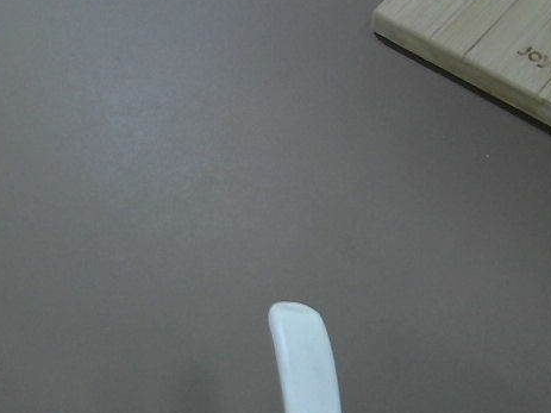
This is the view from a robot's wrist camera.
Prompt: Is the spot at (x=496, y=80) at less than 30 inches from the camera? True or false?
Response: true

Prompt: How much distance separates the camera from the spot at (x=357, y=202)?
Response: 11.4 inches

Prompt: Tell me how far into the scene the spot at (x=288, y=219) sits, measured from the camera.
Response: 11.4 inches

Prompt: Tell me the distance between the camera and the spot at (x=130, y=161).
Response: 12.5 inches

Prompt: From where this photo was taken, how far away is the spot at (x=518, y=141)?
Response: 11.7 inches

